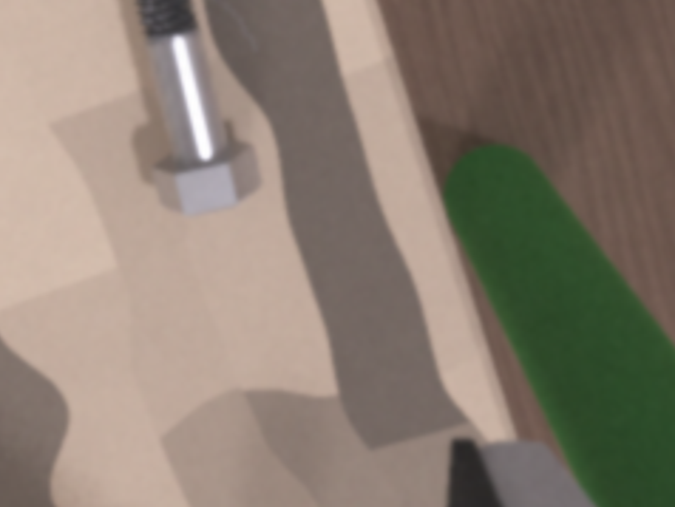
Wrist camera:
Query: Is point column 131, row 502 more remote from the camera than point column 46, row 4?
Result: yes
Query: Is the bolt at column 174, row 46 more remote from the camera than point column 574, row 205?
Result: no
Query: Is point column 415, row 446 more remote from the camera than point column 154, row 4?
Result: yes
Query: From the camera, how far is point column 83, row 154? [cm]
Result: About 23.3 cm.
